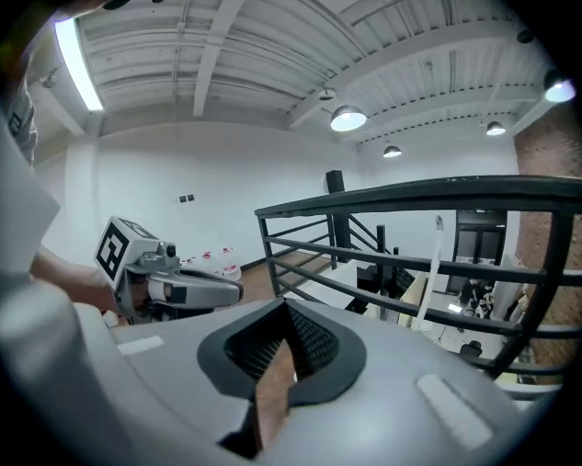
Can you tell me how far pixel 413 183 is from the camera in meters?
0.282

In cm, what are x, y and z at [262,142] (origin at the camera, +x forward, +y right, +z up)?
(238.9, -55.3, 175.9)

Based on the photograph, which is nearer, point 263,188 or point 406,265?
point 406,265

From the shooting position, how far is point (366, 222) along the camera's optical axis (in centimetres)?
496.6

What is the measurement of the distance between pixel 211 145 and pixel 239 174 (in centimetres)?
68.8

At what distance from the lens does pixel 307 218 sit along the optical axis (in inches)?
127.43

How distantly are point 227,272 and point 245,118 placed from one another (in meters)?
2.814

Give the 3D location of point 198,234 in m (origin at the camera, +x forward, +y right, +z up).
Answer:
(1.937, -1.456, -0.034)

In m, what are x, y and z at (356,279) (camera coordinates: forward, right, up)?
(1.940, 0.988, -0.712)

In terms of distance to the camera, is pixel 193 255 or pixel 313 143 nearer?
pixel 193 255

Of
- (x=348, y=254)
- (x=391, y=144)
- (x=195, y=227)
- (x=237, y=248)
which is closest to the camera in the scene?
(x=348, y=254)

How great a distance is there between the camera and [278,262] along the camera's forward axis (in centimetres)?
103.4

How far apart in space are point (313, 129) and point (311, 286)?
3.759m

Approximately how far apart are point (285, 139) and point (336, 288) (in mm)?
3112

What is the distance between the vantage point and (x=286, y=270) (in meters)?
1.281

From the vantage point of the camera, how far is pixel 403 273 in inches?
160.53

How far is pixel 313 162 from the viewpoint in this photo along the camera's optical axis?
3.214 meters

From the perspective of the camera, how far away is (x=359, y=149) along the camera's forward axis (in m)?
4.656

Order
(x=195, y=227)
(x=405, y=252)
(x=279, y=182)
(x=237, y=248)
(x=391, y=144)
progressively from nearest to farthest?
(x=195, y=227)
(x=237, y=248)
(x=279, y=182)
(x=391, y=144)
(x=405, y=252)

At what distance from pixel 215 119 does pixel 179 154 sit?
0.879 metres

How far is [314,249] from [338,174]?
134.9 cm

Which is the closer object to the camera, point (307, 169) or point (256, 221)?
point (256, 221)

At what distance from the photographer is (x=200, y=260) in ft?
5.983
